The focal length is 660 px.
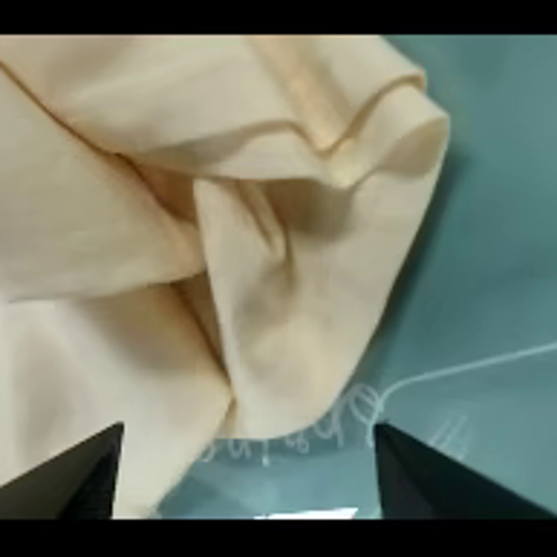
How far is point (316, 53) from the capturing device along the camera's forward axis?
17.3 cm

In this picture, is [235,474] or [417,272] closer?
[417,272]

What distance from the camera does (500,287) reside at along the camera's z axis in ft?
0.571

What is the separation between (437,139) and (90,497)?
0.397ft

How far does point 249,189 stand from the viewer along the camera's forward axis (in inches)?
7.73

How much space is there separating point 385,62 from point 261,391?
0.104m

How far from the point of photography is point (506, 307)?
0.175 metres

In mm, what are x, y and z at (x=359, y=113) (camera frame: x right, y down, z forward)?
(20, -42, 173)

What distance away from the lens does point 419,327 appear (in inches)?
7.55

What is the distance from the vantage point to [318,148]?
0.592 ft

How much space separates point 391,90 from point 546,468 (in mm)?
110

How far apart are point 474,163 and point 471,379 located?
0.200 ft

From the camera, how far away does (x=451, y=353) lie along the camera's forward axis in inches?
7.44

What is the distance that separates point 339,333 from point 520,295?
0.054 m

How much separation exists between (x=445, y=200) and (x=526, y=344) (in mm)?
43

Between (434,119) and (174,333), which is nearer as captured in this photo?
(434,119)

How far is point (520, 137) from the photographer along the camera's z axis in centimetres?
15.9

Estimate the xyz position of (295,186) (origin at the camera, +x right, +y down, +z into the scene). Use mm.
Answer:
(5, -26, 192)

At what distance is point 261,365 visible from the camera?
0.207 meters

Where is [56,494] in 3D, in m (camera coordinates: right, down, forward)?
(-0.048, 0.046, 0.138)
